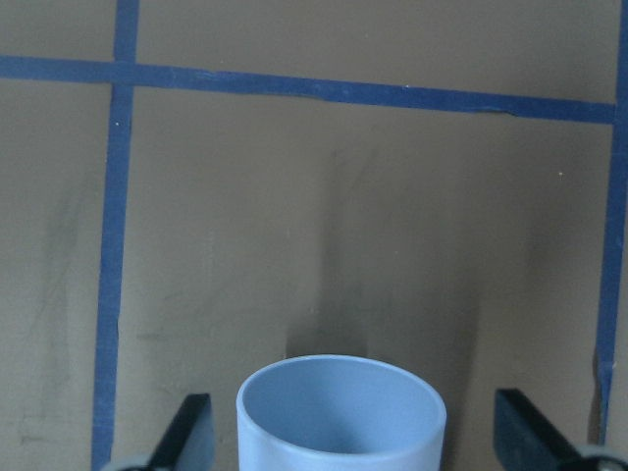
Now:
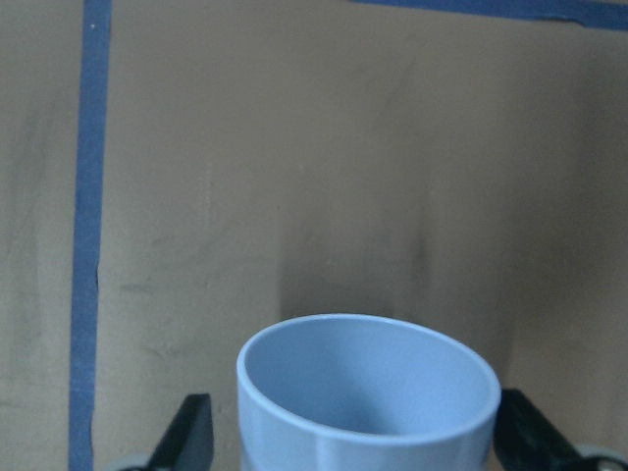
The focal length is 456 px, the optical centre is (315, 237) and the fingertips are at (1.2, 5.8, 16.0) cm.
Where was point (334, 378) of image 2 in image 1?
[318, 409]
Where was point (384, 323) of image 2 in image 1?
[357, 361]
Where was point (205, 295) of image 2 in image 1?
[209, 342]
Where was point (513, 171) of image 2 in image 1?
[461, 233]
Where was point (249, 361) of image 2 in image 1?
[246, 397]
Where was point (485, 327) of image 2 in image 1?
[444, 362]
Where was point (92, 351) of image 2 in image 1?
[112, 392]
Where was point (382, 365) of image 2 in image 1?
[357, 397]
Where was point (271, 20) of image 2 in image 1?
[262, 115]
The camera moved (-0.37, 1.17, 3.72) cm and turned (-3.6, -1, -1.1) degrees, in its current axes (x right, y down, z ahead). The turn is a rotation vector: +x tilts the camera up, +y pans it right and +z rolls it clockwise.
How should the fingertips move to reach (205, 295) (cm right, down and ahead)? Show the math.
Match in image 1: (209, 342)
Lens distortion: small
Corrected for the turn = (209, 342) rotated by (3.6, 1, 1.1) degrees = (217, 310)
Parallax in y = 310 - 295 = 15 px
Pixels from centre = 310 - 237 = 73 px
Depth = (focal length × move down - pixels from centre × move ahead) / parallax = (456 × 1.17 - 73 × 3.72) / 15 = (533.52 - 271.56) / 15 = 261.96 / 15 = 17.5 cm
Right of the camera = (x - centre x) × depth / focal length = (205 - 315) × 17.5 / 456 = -4.2 cm
Down from the camera = (y - centre y) × depth / focal length = (295 - 237) × 17.5 / 456 = 2.2 cm
From the fingertips = (right, down, depth) - fingertips = (-4.2, 2.2, 17.5) - (1.2, 5.8, 16.0) = (-5.4, -3.6, 1.5) cm
Between the fingers? no
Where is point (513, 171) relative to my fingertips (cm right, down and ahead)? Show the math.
Match in image 1: (461, 233)
Lens distortion: small
Corrected for the turn = (461, 233) rotated by (3.6, 1, 1.1) degrees = (471, 207)
Parallax in x = 471 - 513 = -42 px
Pixels from centre = 471 - 315 = 156 px
Depth = (focal length × move right - pixels from centre × move ahead) / parallax = (456 × (-0.37) - 156 × 3.72) / (-42) = (-168.72 - 580.32) / (-42) = -749.04 / (-42) = 17.8 cm
Right of the camera = (x - centre x) × depth / focal length = (513 - 315) × 17.8 / 456 = 7.7 cm
Down from the camera = (y - centre y) × depth / focal length = (171 - 237) × 17.8 / 456 = -2.6 cm
From the fingertips = (right, down, depth) - fingertips = (7.7, -2.6, 17.8) - (1.2, 5.8, 16.0) = (6.5, -8.4, 1.8) cm
Between the fingers? no
